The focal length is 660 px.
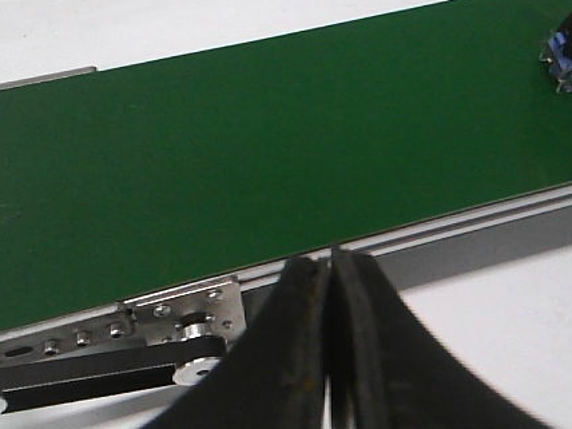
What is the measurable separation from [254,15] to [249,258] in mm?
264

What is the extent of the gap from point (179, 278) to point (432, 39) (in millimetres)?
209

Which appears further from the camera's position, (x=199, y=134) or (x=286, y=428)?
(x=199, y=134)

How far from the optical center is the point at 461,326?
14.47 inches

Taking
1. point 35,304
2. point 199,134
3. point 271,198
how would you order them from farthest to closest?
point 199,134 > point 271,198 > point 35,304

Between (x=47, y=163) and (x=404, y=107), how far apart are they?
0.637ft

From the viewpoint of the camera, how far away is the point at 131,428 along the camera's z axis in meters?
0.351

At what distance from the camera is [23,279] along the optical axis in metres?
0.319

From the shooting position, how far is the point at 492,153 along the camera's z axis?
343 mm

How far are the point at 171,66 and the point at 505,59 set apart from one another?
0.199m

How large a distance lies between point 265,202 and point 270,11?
238 millimetres

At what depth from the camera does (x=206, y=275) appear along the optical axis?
0.314 meters

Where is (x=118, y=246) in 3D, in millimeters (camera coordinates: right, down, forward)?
(-80, 15, 325)

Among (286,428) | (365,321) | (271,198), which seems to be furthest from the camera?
(271,198)

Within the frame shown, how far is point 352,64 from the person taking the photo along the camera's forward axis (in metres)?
0.383

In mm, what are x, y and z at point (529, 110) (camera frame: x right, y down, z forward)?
(136, -58, 357)

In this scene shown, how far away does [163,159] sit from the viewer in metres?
0.353

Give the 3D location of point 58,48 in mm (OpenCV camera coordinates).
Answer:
(-170, -124, 498)

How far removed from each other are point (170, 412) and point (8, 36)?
504 millimetres

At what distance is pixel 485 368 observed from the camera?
355 mm

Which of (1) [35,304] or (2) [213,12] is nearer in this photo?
(1) [35,304]

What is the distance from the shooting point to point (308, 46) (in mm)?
394
